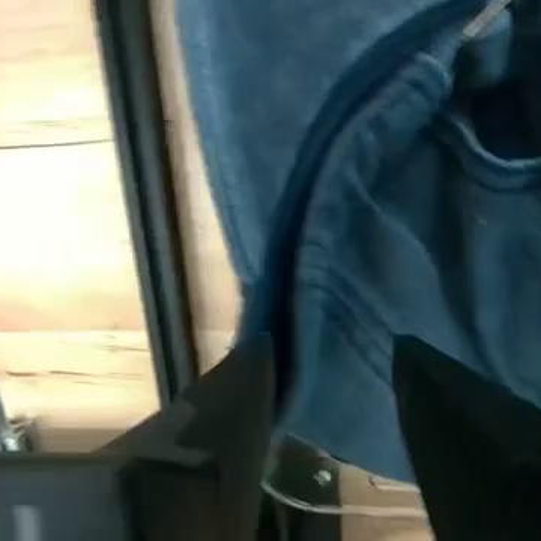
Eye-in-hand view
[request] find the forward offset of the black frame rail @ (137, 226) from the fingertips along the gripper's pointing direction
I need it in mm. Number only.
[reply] 149
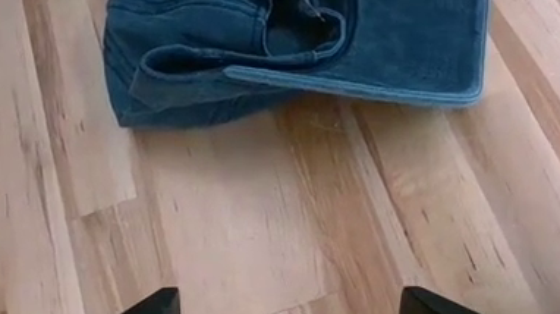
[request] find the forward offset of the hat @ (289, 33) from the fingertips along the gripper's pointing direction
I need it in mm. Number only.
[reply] 206
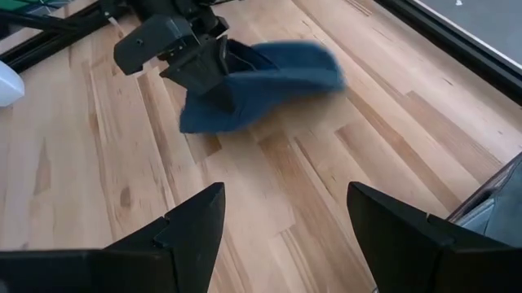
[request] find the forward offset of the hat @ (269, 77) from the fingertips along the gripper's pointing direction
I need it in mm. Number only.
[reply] 197
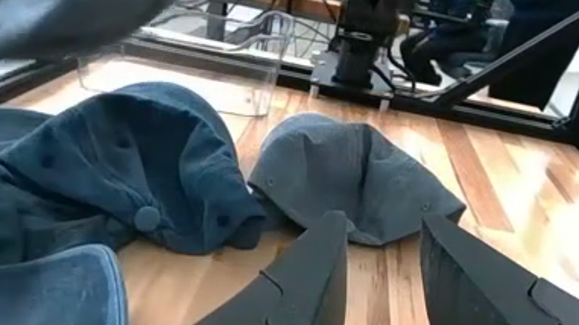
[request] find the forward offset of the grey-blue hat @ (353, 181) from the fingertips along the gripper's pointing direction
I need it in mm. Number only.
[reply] 301
